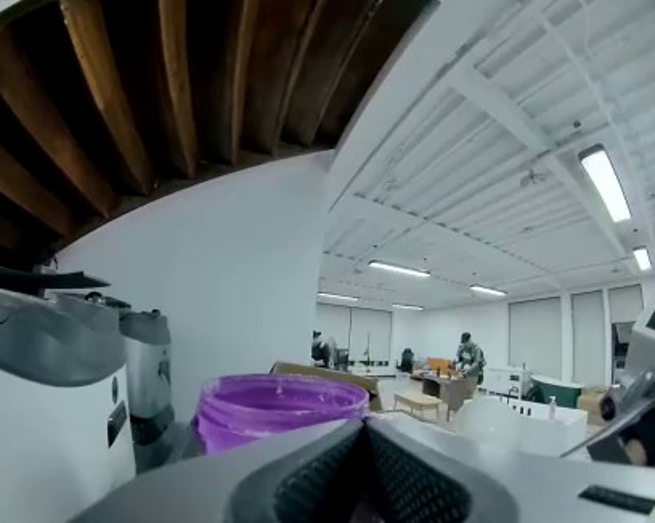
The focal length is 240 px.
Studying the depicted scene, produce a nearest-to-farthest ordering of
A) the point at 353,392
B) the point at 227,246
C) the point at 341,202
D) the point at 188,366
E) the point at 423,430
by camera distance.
the point at 423,430 → the point at 353,392 → the point at 188,366 → the point at 227,246 → the point at 341,202

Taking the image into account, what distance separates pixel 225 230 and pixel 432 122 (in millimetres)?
1611

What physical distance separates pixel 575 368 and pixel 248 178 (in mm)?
6494

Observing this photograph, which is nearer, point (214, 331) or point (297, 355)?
point (214, 331)

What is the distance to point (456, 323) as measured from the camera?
4911 mm

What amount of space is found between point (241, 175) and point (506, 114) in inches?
67.15

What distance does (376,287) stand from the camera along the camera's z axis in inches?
184.15

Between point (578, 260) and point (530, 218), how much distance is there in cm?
199.1

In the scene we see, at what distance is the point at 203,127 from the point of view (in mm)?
1227

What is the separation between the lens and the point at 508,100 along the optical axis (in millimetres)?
1171

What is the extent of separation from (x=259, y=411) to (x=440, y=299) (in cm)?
536.7

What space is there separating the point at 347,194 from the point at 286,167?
71.3 centimetres

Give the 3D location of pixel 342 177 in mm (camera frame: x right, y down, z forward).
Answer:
(118, -706, 2011)

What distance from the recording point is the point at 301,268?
5.544 ft

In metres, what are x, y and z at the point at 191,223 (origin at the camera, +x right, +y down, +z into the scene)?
(-0.825, -0.246, 1.424)

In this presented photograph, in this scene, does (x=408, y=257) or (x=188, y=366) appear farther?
(x=408, y=257)

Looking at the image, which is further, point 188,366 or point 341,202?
point 341,202

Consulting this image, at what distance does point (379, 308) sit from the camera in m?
5.068

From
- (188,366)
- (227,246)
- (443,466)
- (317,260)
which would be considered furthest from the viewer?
(317,260)

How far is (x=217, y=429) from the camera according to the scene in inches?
5.69

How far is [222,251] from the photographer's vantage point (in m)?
1.477

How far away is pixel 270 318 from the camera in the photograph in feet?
5.043

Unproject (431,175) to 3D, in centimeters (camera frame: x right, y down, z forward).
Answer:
(95.1, -83.8, 214.6)
